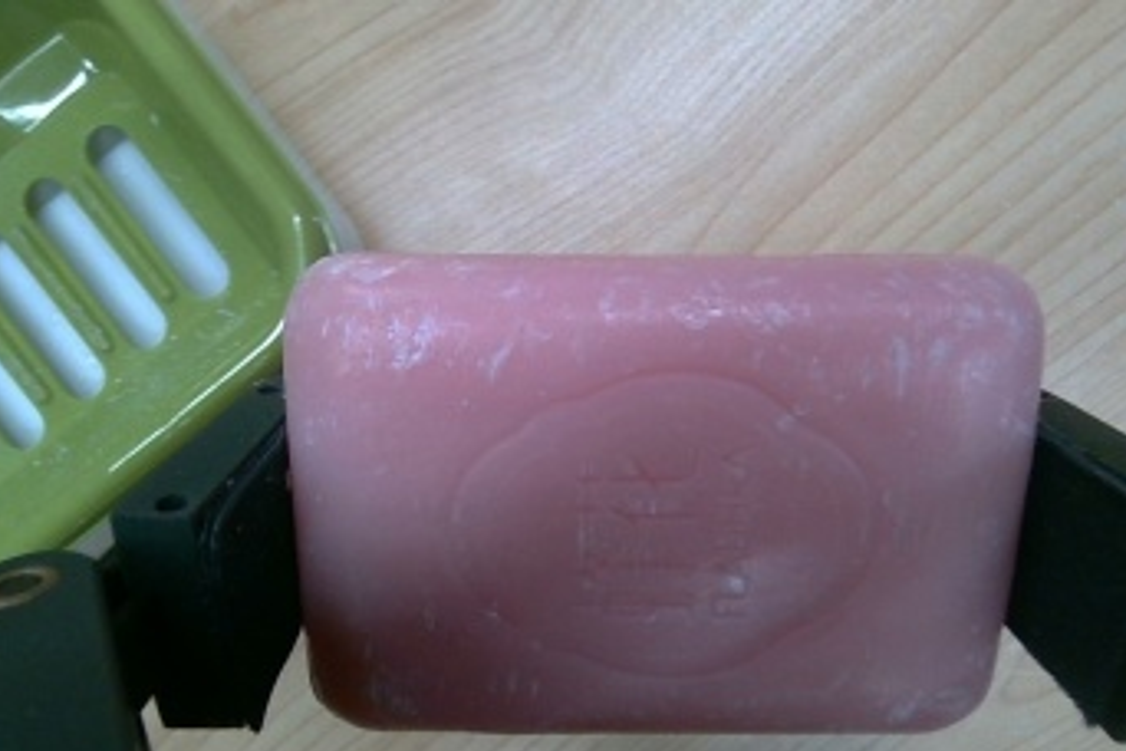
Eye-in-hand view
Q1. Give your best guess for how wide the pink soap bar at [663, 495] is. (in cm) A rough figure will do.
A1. It measures about 5 centimeters.

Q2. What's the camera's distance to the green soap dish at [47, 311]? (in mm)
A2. It's about 152 millimeters away.

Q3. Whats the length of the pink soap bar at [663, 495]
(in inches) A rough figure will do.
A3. 3 inches end to end.

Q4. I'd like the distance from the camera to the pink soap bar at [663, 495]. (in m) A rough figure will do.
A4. I'd say 0.07 meters.

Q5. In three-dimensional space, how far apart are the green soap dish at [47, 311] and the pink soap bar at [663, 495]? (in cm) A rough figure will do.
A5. Around 15 centimeters, point to point.

